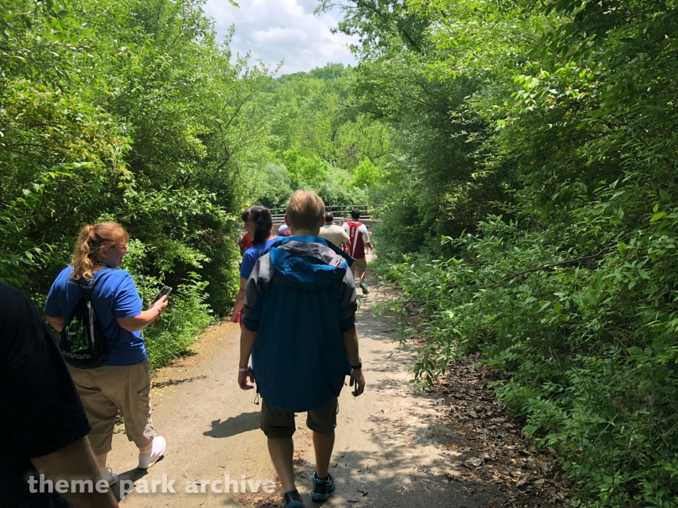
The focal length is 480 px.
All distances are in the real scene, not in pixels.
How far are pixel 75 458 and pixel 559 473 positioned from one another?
12.0ft

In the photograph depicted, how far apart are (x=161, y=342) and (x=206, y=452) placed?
10.6 ft

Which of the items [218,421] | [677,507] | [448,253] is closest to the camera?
[677,507]

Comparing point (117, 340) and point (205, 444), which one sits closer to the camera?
point (117, 340)

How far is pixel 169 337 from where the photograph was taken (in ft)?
24.3

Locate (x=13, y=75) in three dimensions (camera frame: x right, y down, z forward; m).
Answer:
(-2.75, -1.51, 4.09)

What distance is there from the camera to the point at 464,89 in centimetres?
1046

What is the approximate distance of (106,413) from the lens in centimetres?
364

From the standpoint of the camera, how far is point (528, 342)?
4.50 m

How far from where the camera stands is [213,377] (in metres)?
6.55

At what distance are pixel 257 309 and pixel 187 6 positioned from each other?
9.81 metres

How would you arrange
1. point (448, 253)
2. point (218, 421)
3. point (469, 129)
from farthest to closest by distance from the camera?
point (448, 253) > point (469, 129) > point (218, 421)

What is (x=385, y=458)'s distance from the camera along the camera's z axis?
425 cm

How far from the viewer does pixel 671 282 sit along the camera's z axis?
3.08 m

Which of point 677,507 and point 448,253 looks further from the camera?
point 448,253

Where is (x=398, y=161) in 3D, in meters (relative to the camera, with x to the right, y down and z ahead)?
(1.78, -2.78, 14.55)

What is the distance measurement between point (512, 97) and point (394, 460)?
377 cm

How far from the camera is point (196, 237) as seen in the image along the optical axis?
31.2 feet

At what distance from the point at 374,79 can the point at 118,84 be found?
8000 millimetres

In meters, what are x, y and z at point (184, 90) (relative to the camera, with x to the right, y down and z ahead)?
(-2.78, -2.95, 8.70)

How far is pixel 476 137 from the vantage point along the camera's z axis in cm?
964

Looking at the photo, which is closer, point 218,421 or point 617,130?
point 617,130

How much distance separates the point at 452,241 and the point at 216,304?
7420 millimetres
